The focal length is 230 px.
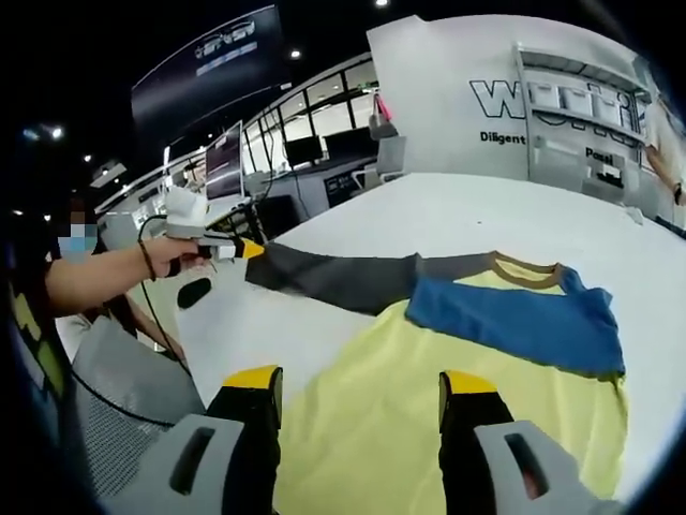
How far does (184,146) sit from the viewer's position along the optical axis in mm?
3940

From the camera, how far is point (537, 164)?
1.25 m

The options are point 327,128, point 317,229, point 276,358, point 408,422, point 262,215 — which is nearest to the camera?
point 408,422

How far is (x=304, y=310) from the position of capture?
326mm

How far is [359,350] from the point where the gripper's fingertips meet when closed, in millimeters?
119

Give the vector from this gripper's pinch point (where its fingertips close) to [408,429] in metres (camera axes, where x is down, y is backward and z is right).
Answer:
(0.083, -0.028, 0.034)

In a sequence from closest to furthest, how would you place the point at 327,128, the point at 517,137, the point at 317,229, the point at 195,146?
the point at 317,229, the point at 517,137, the point at 327,128, the point at 195,146

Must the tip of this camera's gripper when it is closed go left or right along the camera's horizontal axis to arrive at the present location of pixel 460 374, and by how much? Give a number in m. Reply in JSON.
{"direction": "right", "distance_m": 0.043}

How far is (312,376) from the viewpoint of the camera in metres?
0.23

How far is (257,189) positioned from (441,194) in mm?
2911

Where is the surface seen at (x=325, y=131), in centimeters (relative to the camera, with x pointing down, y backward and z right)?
(-263.2, -374.6, -57.9)

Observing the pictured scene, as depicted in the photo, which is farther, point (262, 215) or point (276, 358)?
point (262, 215)

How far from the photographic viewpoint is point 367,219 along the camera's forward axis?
598 millimetres

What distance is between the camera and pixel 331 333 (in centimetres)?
27.8

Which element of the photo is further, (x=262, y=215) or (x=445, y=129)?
(x=262, y=215)

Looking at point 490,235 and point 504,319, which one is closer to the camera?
point 504,319

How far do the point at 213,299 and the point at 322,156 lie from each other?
301.4cm

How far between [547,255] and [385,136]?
2495 mm

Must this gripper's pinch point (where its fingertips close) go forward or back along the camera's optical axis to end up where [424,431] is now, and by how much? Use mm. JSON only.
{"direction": "forward", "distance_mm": 22}

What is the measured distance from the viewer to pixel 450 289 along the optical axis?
0.29 m

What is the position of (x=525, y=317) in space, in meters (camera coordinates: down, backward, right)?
(0.059, -0.217, 0.209)

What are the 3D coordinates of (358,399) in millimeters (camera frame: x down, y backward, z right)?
(125, -191, 3)

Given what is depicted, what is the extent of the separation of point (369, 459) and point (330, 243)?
438 millimetres

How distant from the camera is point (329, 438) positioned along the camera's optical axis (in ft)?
0.53

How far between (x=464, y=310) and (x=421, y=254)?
16.1cm

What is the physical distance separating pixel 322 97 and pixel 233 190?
4.07 meters

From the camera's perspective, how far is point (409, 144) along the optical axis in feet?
8.06
